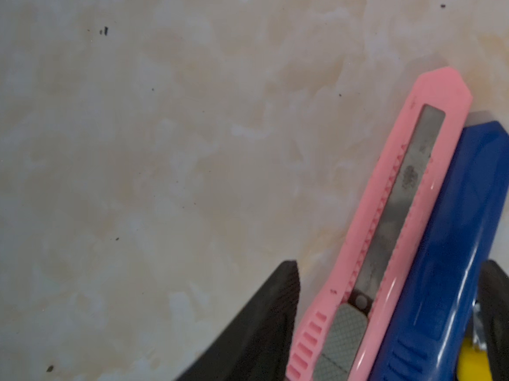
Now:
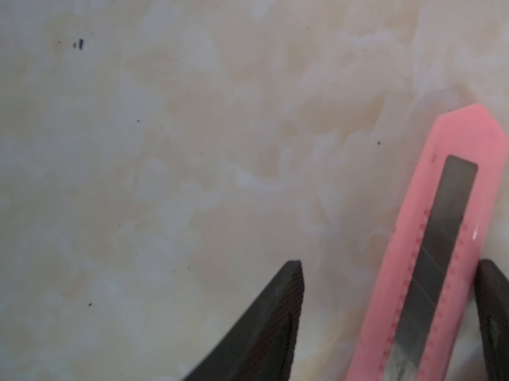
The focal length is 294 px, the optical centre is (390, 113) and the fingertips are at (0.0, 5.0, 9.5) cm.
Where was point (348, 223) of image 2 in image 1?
[318, 159]
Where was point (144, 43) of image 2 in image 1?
[156, 27]
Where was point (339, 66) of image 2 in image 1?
[308, 37]
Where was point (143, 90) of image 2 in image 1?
[156, 64]
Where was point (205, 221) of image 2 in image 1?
[207, 165]
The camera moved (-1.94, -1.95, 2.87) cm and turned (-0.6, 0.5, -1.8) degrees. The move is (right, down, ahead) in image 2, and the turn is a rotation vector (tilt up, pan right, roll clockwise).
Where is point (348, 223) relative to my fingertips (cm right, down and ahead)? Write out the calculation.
Same point in image 1: (318, 159)
Lens distortion: small
Corrected for the turn = (318, 159) rotated by (0.6, -0.5, 1.8) degrees = (314, 154)
Disparity in y = 154 - 223 = -69 px
Pixels from centre = 154 - 113 = 41 px
Depth = (focal length * move down - pixels from centre * move ahead) / disparity = (294 * (-1.95) - 41 * 2.87) / (-69) = (-573.3 - 117.67) / (-69) = -690.97 / (-69) = 10.0 cm
Right of the camera ~ -1.4 cm
Down from the camera ~ 3.5 cm
Offset = (right, down, depth) - fingertips = (-1.4, 3.5, 10.0) - (0.0, 5.0, 9.5) = (-1.4, -1.5, 0.5) cm
Between the fingers? maybe
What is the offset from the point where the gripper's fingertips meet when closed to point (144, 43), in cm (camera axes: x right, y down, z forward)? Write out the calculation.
Same point in image 1: (156, 27)
Lens distortion: small
Corrected for the turn = (156, 27) rotated by (0.6, -0.5, 1.8) degrees = (154, 16)
Disparity in y = 16 - 43 = -27 px
Pixels from centre = 16 - 113 = -97 px
Depth = (focal length * move down - pixels from centre * move ahead) / disparity = (294 * (-1.95) - (-97) * 2.87) / (-27) = (-573.3 - (-278.39)) / (-27) = -294.91 / (-27) = 10.9 cm
Right of the camera ~ -9.1 cm
Down from the camera ~ -2.4 cm
Offset = (right, down, depth) - fingertips = (-9.1, -2.4, 10.9) - (0.0, 5.0, 9.5) = (-9.1, -7.4, 1.4) cm
Between the fingers? no
